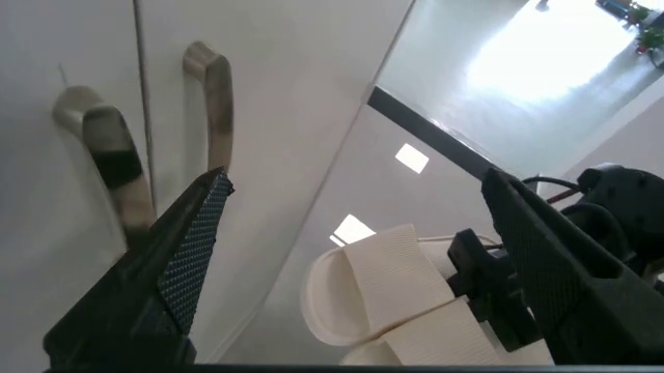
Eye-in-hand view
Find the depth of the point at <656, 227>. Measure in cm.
20.2 centimetres
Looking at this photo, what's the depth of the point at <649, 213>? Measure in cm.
20.8 centimetres
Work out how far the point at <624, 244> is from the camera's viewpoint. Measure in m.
0.208 metres
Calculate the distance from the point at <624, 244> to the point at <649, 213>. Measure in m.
0.024 metres
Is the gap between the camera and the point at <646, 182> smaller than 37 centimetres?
yes
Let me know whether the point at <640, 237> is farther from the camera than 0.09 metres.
yes
